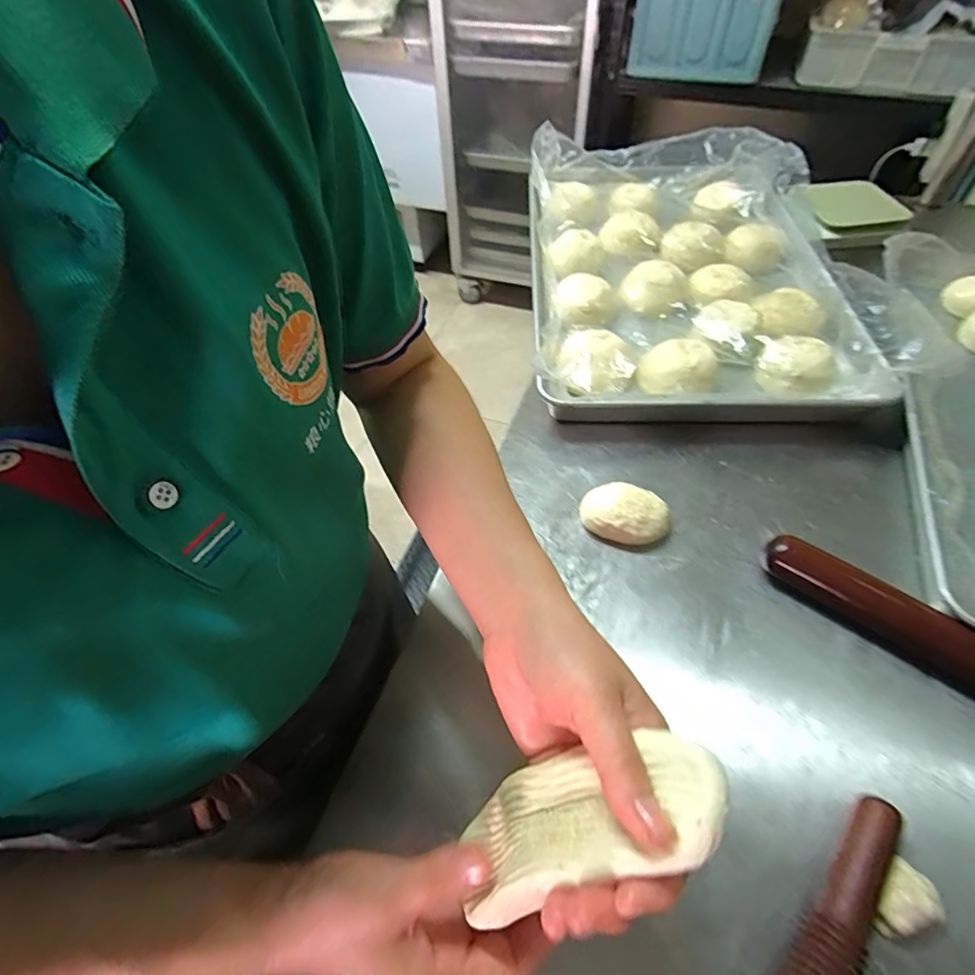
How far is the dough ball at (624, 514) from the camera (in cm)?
51.3
